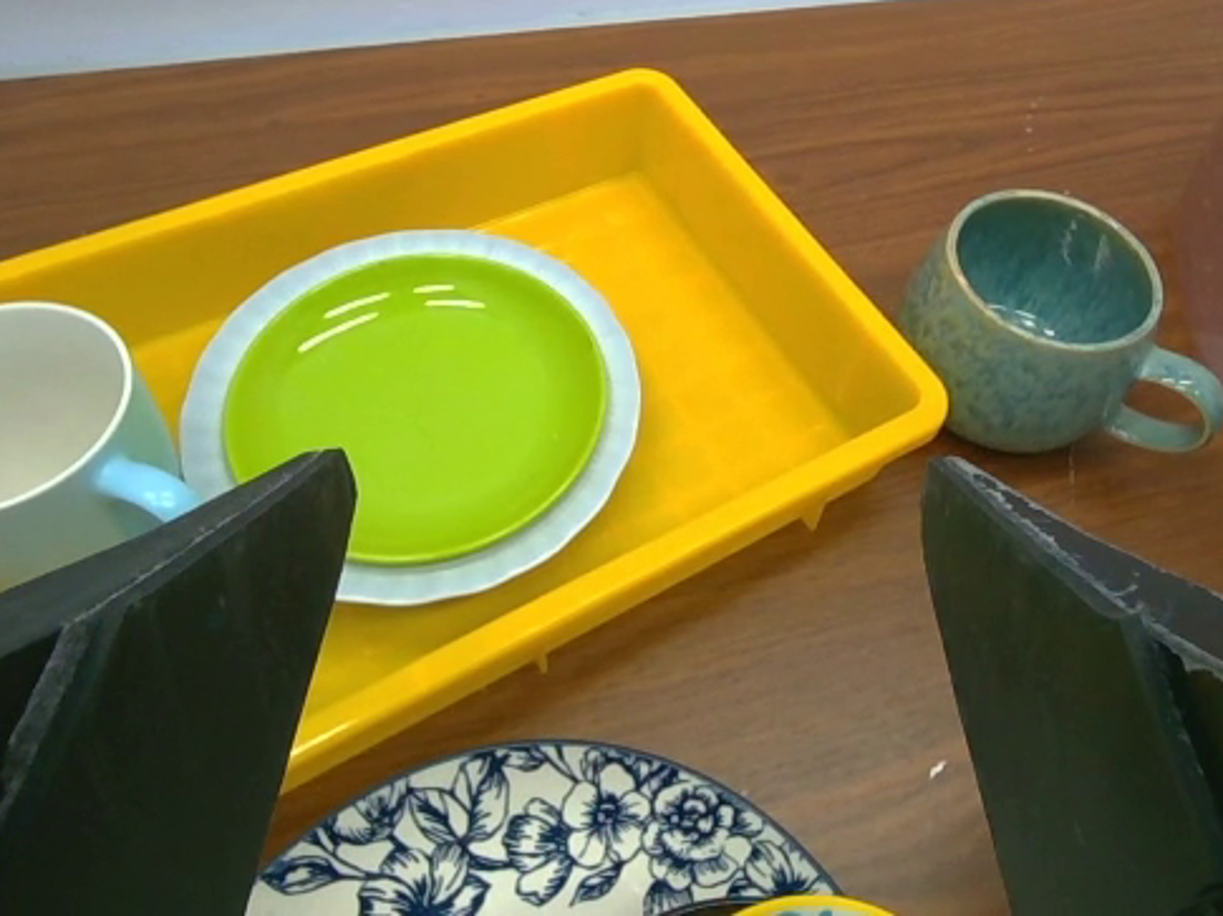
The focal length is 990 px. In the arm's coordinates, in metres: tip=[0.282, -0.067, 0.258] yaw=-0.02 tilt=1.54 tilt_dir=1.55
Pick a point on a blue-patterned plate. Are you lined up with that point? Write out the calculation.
Blue-patterned plate: at (545, 826)
Going straight down, the gripper lands at: (611, 815)
Error right in the image ≈ -0.020 m
Error up in the image ≈ -0.002 m
Image right, in the arm's axes = (cos(yaw), sin(yaw)) = (cos(-0.02), sin(-0.02)) = (1.000, -0.020)
Image up, in the arm's axes = (-sin(yaw), cos(yaw)) = (0.020, 1.000)
Move = error right * image right + error up * image up = -0.020 * (1.000, -0.020) + (-0.002) * (0.020, 1.000) = (-0.020, -0.002) m
Target = tip + move = (0.282, -0.067) + (-0.020, -0.002) = (0.262, -0.069) m
Distance to move = sqrt((-0.020)^2 + (-0.002)^2) = 0.02010 m
Lined up (within 0.02 m)? 0.02010 >= 0.02, so no
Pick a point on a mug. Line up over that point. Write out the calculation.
Mug: at (18, 447)
Going straight down, the gripper lands at: (611, 815)
Error right in the image ≈ -0.215 m
Error up in the image ≈ 0.112 m
Image right, in the arm's axes = (cos(yaw), sin(yaw)) = (cos(-0.02), sin(-0.02)) = (1.000, -0.020)
Image up, in the arm's axes = (-sin(yaw), cos(yaw)) = (0.020, 1.000)
Move = error right * image right + error up * image up = -0.215 * (1.000, -0.020) + 0.112 * (0.020, 1.000) = (-0.213, 0.116) m
Target = tip + move = (0.282, -0.067) + (-0.213, 0.116) = (0.069, 0.049) m
Distance to move = sqrt((-0.213)^2 + 0.116^2) = 0.243 m
Lined up before the move (within 0.02 m)? 0.243 >= 0.02, so no
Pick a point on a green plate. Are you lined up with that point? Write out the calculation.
Green plate: at (450, 372)
Going straight down, the gripper lands at: (611, 815)
Error right in the image ≈ -0.078 m
Error up in the image ≈ 0.181 m
Image right, in the arm's axes = (cos(yaw), sin(yaw)) = (cos(-0.02), sin(-0.02)) = (1.000, -0.020)
Image up, in the arm's axes = (-sin(yaw), cos(yaw)) = (0.020, 1.000)
Move = error right * image right + error up * image up = -0.078 * (1.000, -0.020) + 0.181 * (0.020, 1.000) = (-0.074, 0.183) m
Target = tip + move = (0.282, -0.067) + (-0.074, 0.183) = (0.208, 0.116) m
Distance to move = sqrt((-0.074)^2 + 0.183^2) = 0.197 m
Lined up (within 0.02 m)? 0.197 >= 0.02, so no
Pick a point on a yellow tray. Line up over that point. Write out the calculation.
Yellow tray: at (785, 387)
Going straight down, the gripper lands at: (611, 815)
Error right in the image ≈ 0.073 m
Error up in the image ≈ 0.199 m
Image right, in the arm's axes = (cos(yaw), sin(yaw)) = (cos(-0.02), sin(-0.02)) = (1.000, -0.020)
Image up, in the arm's axes = (-sin(yaw), cos(yaw)) = (0.020, 1.000)
Move = error right * image right + error up * image up = 0.073 * (1.000, -0.020) + 0.199 * (0.020, 1.000) = (0.077, 0.198) m
Target = tip + move = (0.282, -0.067) + (0.077, 0.198) = (0.359, 0.131) m
Distance to move = sqrt(0.077^2 + 0.198^2) = 0.212 m
Lined up before the move (within 0.02 m)? 0.212 >= 0.02, so no
